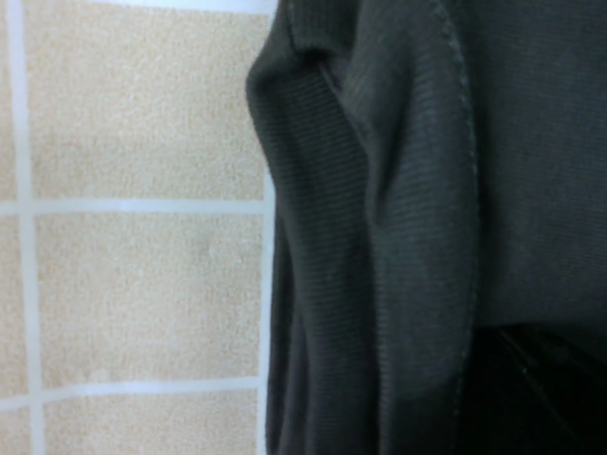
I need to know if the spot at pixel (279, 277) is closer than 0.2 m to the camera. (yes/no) Yes.
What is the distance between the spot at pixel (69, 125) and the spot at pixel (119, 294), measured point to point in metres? 0.034 m.
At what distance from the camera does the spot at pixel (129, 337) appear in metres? 0.115 m.
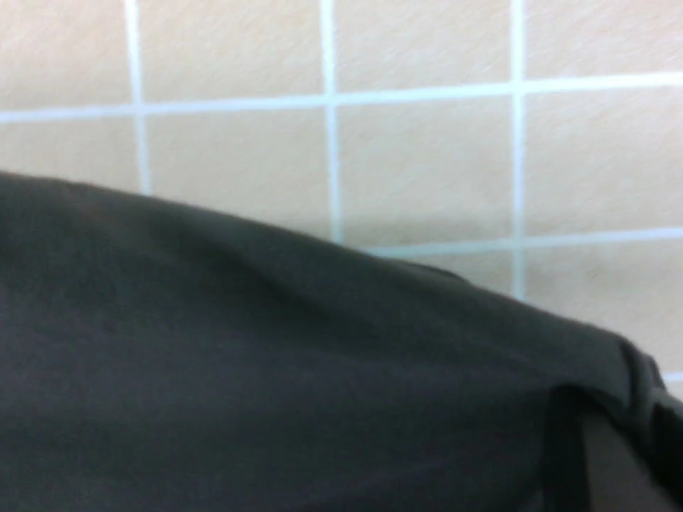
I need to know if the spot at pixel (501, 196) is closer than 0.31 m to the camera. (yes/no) Yes.
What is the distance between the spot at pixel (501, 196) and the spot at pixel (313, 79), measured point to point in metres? 0.052 m.
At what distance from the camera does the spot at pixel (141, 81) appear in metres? 0.150 m.
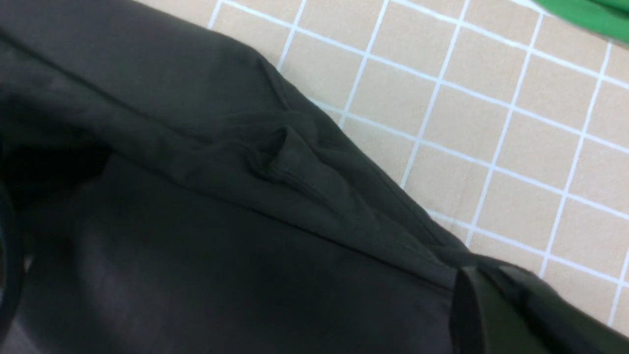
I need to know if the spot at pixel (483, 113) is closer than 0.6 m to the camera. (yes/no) Yes.
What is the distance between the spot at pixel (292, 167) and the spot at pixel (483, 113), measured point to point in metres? 0.118 m.
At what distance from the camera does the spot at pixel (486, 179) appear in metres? 0.261 m.
